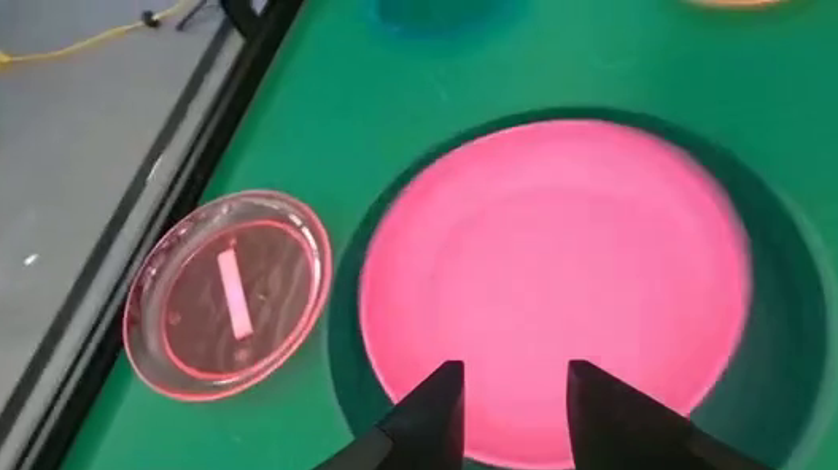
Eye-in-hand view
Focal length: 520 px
Query: Suppose the pink plate at pixel x=558, y=246 gets nudged to the left in the picture; would it end up more centred?
Result: yes
Query: Which thirds line could the pink plate at pixel x=558, y=246 reach without crossing the centre of the frame: left or right?
Result: right
